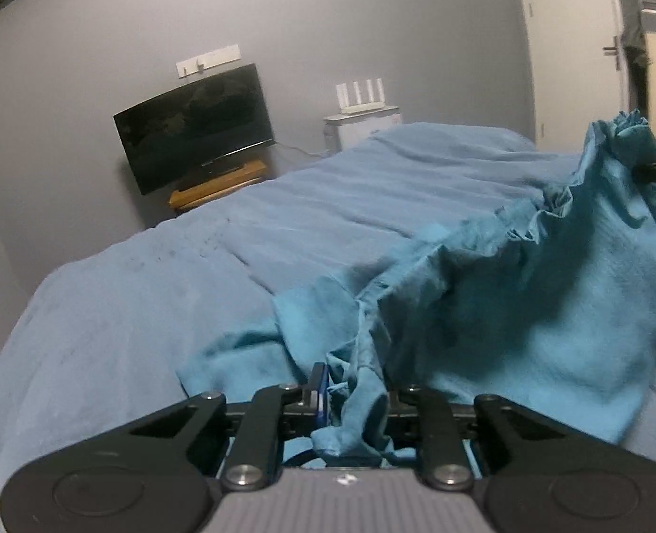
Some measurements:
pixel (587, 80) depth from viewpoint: 175 cm
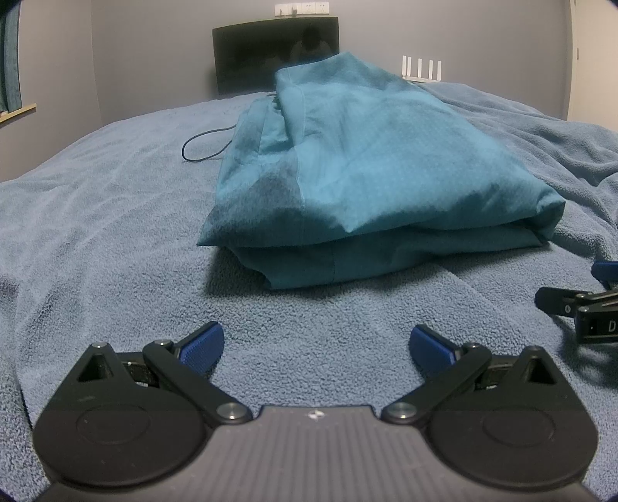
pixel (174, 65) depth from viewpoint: 154 cm
